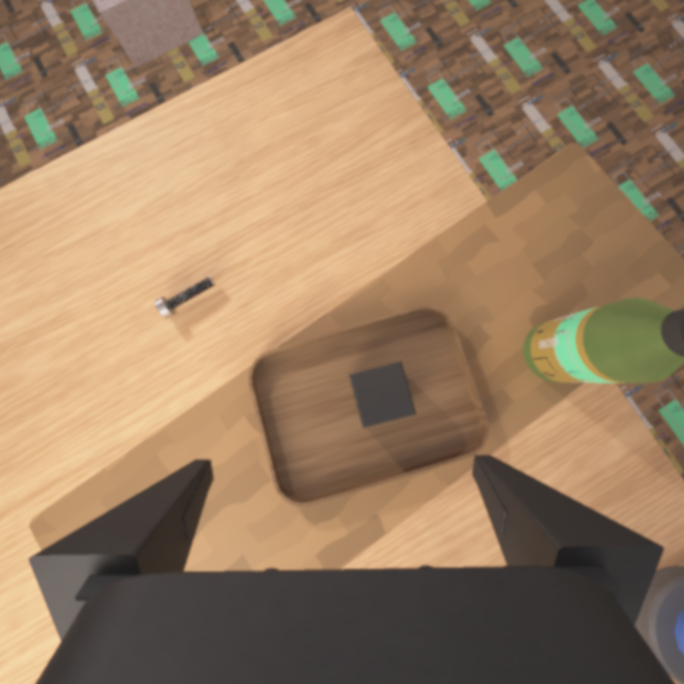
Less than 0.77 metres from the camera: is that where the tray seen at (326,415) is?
yes
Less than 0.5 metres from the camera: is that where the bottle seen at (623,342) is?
yes
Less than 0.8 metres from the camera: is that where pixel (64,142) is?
no
